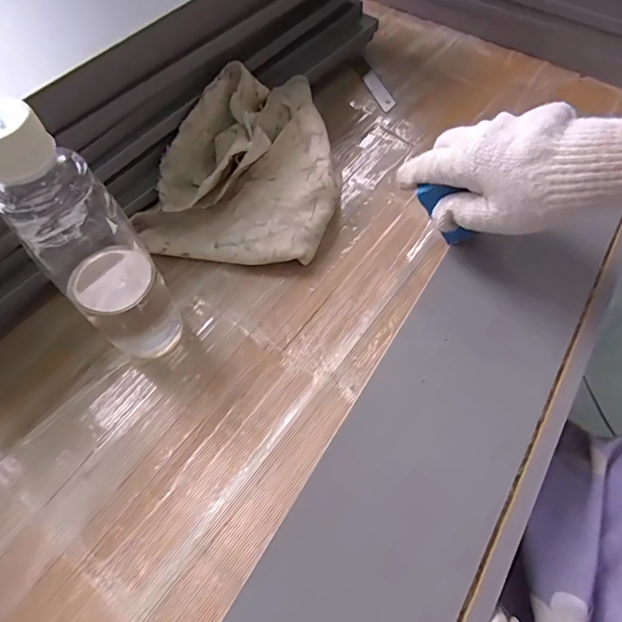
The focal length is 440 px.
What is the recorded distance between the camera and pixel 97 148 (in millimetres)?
361

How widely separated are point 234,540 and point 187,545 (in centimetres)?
2.9

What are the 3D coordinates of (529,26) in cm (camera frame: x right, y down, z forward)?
(25.1, -32.8, 51.1)

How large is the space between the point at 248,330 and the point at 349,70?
362mm

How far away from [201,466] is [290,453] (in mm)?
60

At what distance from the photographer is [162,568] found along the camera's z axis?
0.270 metres

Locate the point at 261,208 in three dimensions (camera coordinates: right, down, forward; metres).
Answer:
(-0.043, -0.088, 0.381)

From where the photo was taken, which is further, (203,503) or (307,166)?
(307,166)

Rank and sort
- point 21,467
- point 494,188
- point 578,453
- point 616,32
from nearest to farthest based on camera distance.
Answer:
point 494,188, point 21,467, point 578,453, point 616,32

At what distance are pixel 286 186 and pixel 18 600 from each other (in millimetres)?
340

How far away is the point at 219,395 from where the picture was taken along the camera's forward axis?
32.5cm

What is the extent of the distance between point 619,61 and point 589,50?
3.4 cm

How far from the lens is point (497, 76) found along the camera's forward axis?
51.2 cm

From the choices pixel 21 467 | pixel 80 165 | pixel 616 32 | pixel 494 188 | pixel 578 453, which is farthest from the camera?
pixel 616 32

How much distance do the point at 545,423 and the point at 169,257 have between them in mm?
315

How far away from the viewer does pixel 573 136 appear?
254 millimetres

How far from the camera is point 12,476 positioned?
0.300 meters

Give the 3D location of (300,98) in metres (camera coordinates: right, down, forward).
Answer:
(-0.010, -0.202, 0.421)

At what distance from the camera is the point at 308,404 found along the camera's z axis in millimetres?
321

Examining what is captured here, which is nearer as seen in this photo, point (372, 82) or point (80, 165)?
point (80, 165)

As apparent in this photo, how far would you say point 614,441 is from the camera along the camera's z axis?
14.47 inches

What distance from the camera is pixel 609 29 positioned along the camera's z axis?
462 mm

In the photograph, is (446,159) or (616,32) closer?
(446,159)
